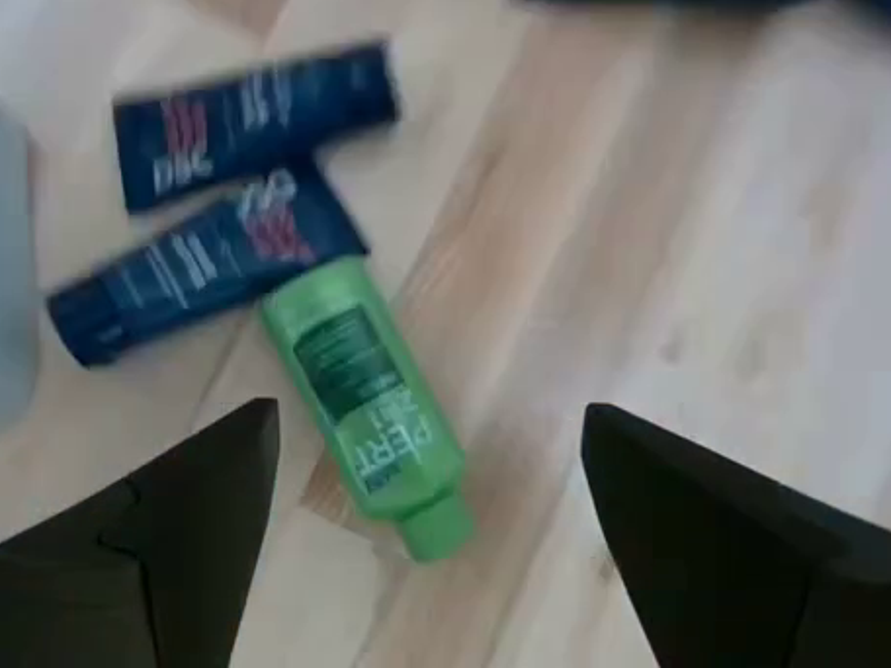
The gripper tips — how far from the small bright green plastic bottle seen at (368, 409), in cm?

8.4 cm.

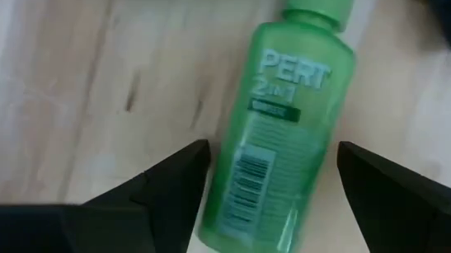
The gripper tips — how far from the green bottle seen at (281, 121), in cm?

3.1 cm.

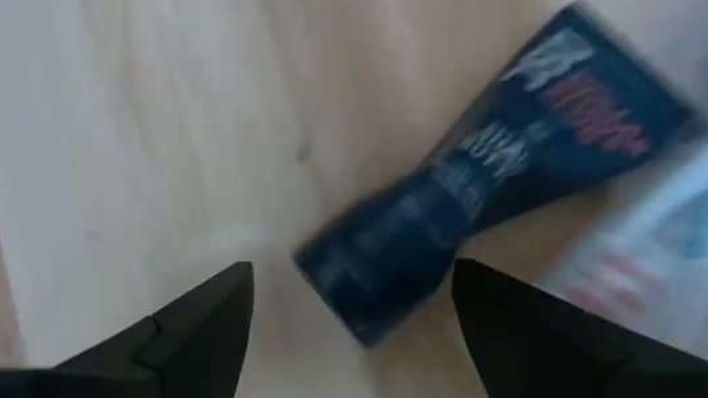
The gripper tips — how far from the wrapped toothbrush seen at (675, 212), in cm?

8.2 cm.

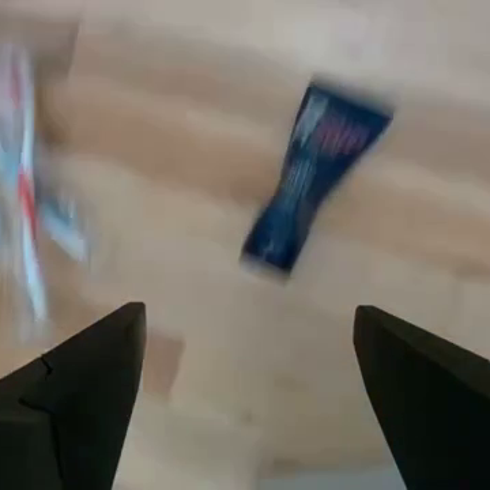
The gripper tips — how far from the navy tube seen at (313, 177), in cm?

14.7 cm.

